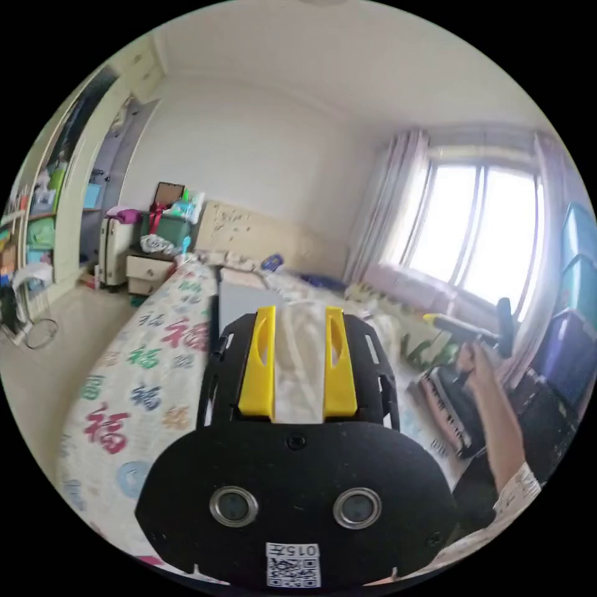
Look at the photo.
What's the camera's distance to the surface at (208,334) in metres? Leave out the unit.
0.78
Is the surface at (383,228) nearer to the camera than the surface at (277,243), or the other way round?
surface at (383,228)
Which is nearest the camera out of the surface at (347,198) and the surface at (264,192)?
surface at (264,192)
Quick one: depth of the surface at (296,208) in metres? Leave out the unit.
2.38
